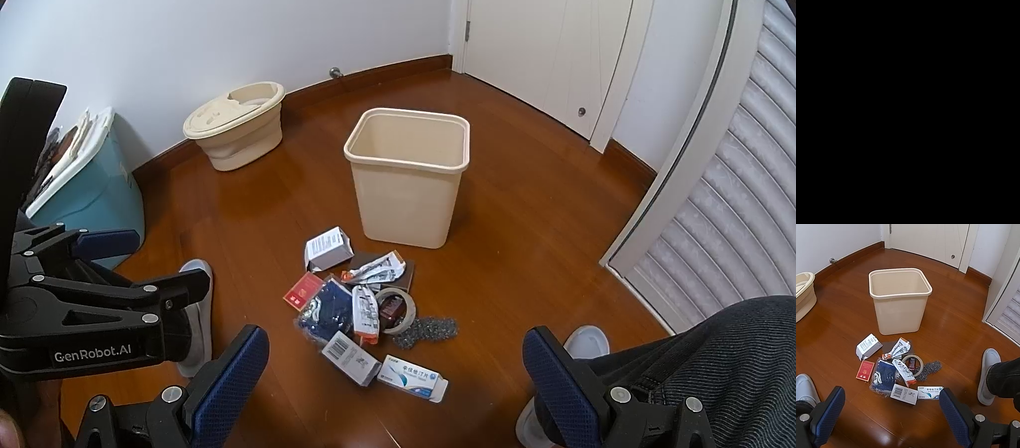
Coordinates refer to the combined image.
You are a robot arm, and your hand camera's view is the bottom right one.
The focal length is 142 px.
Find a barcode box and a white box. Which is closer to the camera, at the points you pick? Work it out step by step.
Barcode box: pixel (904, 394), depth ≈ 60.1 cm
White box: pixel (869, 347), depth ≈ 69.0 cm
Depths: 60.1 < 69.0
Closer to the camera: barcode box
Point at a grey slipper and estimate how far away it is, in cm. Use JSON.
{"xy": [804, 387], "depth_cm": 55.9}
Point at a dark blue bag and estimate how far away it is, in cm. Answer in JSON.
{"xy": [884, 379], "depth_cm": 63.9}
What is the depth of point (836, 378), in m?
0.66
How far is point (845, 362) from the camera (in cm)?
69.6
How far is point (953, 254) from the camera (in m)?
1.07
